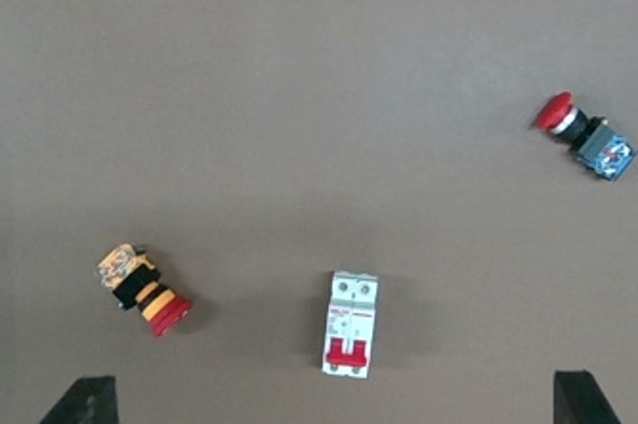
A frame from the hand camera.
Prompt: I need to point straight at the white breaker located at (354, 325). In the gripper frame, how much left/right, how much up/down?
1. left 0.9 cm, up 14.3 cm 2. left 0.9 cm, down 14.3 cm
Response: 2

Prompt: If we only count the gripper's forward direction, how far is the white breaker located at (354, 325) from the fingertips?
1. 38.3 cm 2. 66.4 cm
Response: 1

